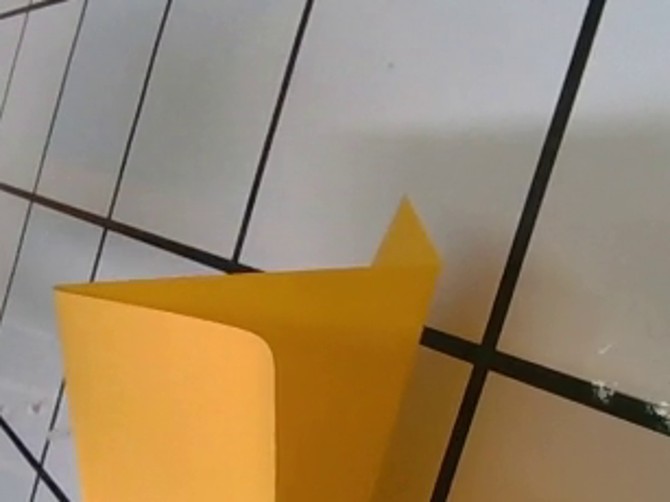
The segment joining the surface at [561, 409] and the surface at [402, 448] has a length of 39 millimeters.
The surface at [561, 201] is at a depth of 161 millimeters.
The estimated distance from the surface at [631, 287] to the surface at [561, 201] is 23 millimeters.
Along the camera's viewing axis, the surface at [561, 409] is 149 millimeters out.
